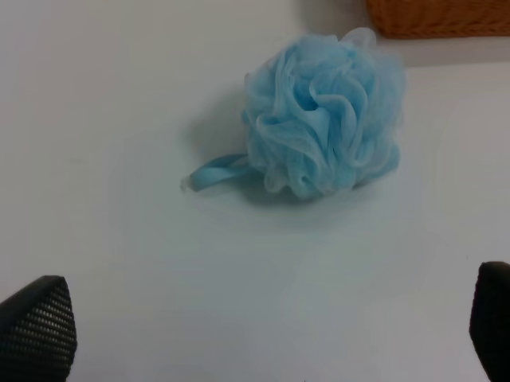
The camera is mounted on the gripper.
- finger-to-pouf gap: 25.1 centimetres.
